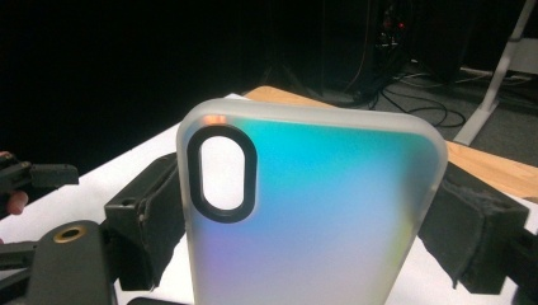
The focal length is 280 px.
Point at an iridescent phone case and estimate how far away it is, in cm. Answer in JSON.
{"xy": [303, 210], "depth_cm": 7.5}
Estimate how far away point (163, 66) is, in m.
1.115
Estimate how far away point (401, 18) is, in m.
1.782
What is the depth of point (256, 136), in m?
0.066
